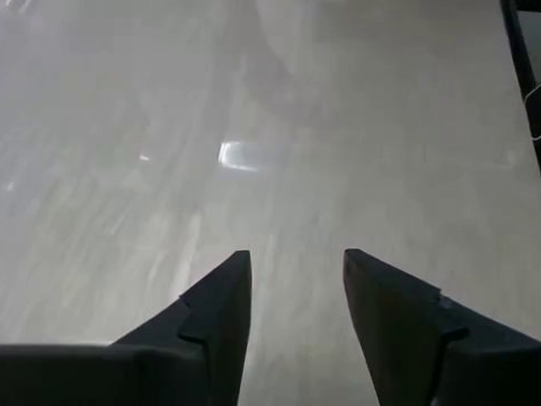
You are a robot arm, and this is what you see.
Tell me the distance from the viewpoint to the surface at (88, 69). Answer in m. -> 0.315
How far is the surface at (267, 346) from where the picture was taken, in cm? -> 21.6
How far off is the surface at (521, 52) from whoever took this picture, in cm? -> 33.5
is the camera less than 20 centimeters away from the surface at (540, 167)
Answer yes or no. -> no
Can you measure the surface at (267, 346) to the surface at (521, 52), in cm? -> 34.1
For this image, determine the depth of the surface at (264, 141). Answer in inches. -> 11.2
